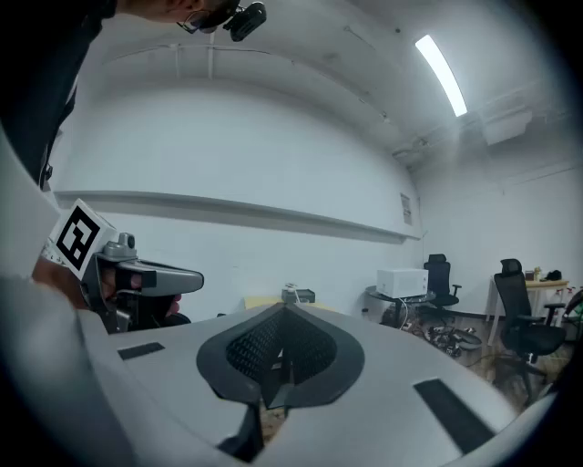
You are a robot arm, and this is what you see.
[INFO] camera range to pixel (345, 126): 164 centimeters
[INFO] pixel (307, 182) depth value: 122 centimeters
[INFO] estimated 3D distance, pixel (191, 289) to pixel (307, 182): 123 centimeters
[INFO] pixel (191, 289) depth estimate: 15 centimeters
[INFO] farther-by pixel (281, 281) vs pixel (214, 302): 23 centimeters
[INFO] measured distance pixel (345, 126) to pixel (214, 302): 263 centimeters
